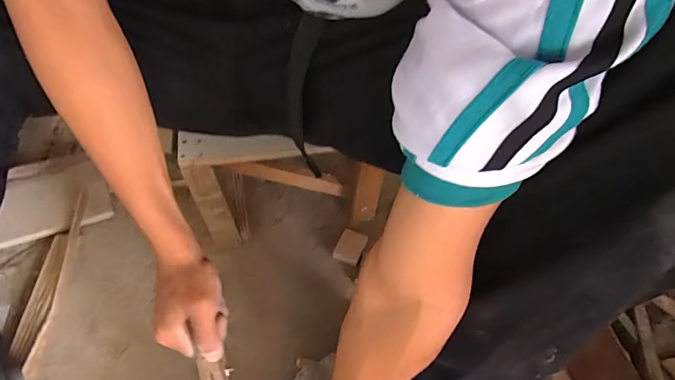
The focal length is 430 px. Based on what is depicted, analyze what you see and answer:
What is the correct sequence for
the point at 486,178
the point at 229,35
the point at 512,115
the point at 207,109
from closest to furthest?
the point at 512,115
the point at 486,178
the point at 229,35
the point at 207,109

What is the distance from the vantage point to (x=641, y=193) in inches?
9.00

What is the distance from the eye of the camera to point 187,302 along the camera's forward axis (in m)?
0.387

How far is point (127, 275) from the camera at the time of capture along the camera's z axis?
0.679 metres

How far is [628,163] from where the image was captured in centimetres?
23.4

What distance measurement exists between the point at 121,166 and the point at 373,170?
369 mm

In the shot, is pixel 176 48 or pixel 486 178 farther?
pixel 176 48

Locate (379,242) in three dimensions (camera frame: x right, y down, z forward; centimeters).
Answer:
(3.0, 3.8, 30.8)

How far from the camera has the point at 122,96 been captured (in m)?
0.378

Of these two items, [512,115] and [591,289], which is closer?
[512,115]

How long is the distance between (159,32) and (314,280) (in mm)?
440

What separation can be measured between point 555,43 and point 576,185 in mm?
117

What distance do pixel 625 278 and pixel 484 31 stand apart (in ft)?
0.547

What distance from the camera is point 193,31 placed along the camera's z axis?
0.435 m

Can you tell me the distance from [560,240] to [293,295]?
1.606ft

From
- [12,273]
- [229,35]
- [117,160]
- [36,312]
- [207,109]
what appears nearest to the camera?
[117,160]

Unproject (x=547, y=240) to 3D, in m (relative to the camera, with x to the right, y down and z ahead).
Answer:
(0.147, 0.035, 0.300)

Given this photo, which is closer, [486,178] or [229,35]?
[486,178]

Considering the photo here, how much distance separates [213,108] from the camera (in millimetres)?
469

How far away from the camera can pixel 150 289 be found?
673mm

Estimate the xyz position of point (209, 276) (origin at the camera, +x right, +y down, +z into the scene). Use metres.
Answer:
(-0.123, 0.083, 0.411)

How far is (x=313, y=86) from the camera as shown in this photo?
1.248 ft
